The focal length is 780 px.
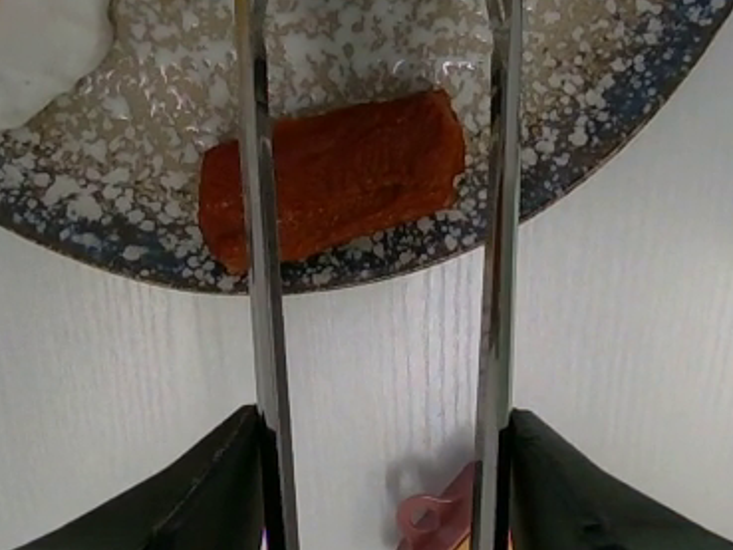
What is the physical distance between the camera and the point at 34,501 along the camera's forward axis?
256 millimetres

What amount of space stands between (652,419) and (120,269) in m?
0.179

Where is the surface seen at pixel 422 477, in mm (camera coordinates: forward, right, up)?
(261, 19, -70)

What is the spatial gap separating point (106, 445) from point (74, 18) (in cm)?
13.0

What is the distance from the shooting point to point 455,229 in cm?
21.9

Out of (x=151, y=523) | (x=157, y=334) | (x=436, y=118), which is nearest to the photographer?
(x=151, y=523)

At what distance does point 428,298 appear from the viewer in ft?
0.795

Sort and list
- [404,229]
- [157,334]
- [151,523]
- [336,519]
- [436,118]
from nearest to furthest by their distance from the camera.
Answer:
[151,523] < [436,118] < [404,229] < [157,334] < [336,519]

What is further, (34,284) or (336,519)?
(336,519)

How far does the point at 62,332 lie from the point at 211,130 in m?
0.079

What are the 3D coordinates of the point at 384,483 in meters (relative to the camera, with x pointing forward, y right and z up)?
(0.261, 0.006, -0.072)

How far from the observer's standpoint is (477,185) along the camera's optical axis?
22.0 cm

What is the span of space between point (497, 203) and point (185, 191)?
0.087 metres

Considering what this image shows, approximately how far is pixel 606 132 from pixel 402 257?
0.066 meters

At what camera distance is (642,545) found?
0.080 metres

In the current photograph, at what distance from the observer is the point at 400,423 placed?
255 mm

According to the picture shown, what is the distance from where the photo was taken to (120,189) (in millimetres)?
217

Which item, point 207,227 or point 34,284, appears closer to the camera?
point 207,227

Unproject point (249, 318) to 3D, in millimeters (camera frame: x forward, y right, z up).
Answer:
(241, -36, -14)

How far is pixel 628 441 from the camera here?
0.262 m

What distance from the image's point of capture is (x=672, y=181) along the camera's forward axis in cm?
23.5

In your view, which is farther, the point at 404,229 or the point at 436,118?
the point at 404,229

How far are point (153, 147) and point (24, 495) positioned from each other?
12.6cm
